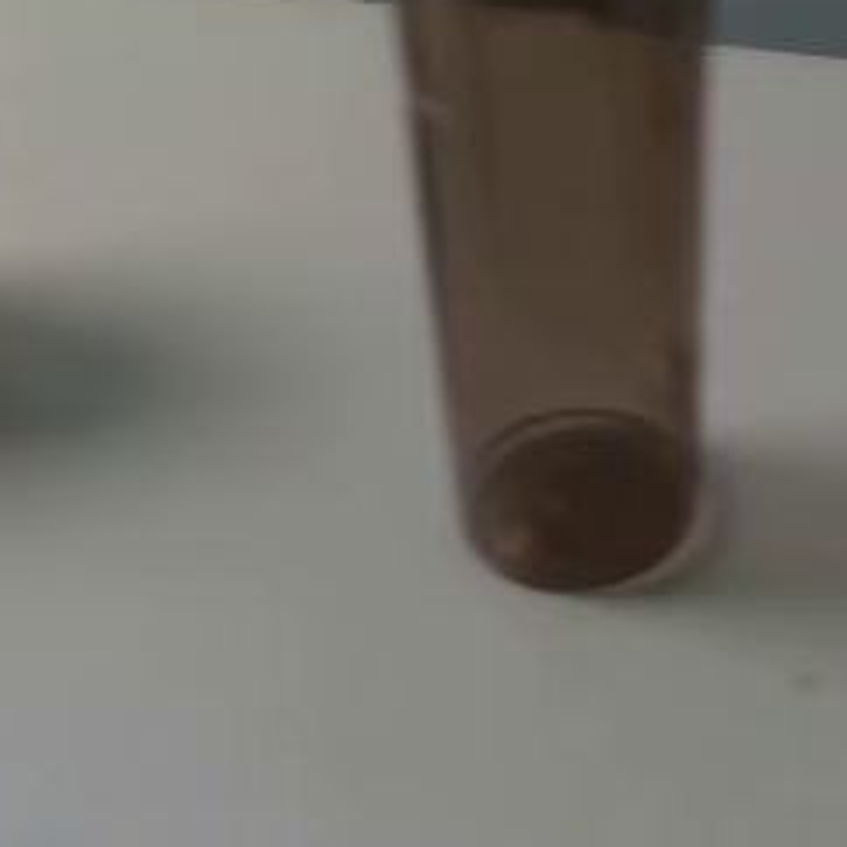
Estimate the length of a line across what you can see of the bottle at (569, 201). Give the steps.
True size: about 6.0 cm
Edge pixels: (421, 201), (701, 201)
Apparent size = 701 - 421 = 280 px
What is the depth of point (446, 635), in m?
0.510
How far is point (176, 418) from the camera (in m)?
0.563
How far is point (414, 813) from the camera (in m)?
0.474
